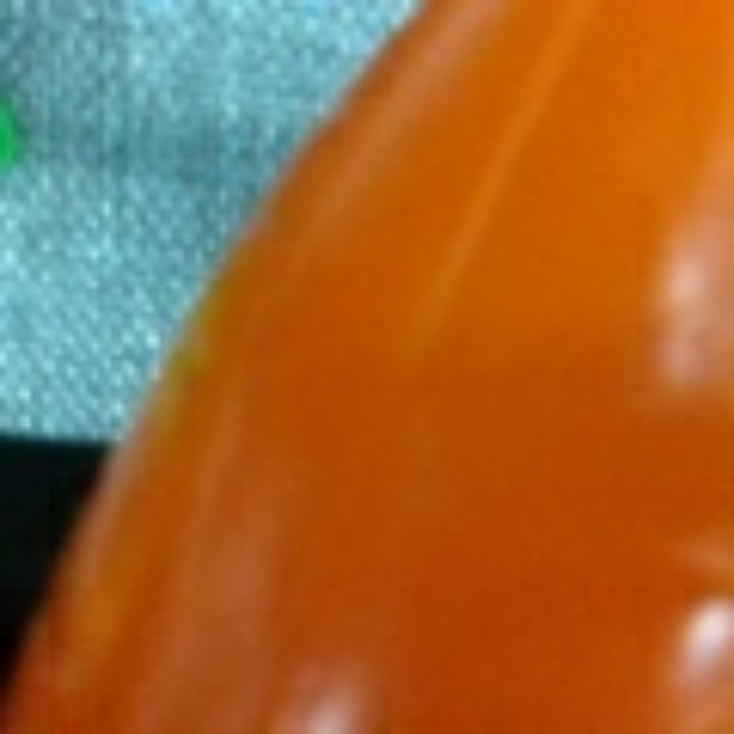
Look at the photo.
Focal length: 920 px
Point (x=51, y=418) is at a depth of 0.11 metres.
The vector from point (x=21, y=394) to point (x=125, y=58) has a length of 0.04 metres.
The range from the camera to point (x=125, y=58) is 0.10 metres.
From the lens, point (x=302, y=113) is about 0.11 metres away.
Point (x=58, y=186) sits 0.11 metres from the camera.
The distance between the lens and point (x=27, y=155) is 0.11 metres.
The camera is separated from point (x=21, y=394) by 0.11 metres.
